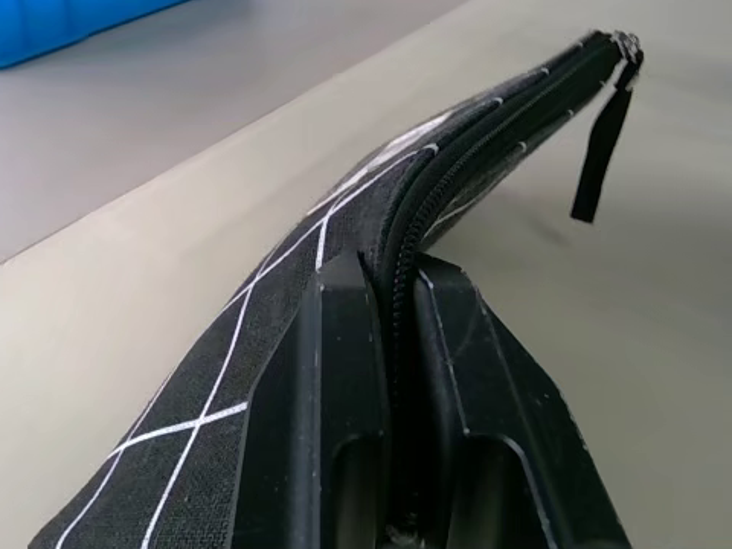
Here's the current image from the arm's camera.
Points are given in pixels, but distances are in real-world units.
1. What distance separates the point at (12, 55) from the point at (209, 176)?
20.0 centimeters
2. So how far is the point at (468, 112) from the point at (453, 150)?
1.7 centimeters
3. In three-dimensional space, how far apart are the point at (217, 226) and the point at (150, 157)?
6.8 centimeters
4. Estimate how far from the lens the point at (12, 55) is.
36.3 centimeters
5. camera to the point at (468, 112) distance pls
11.7 centimeters
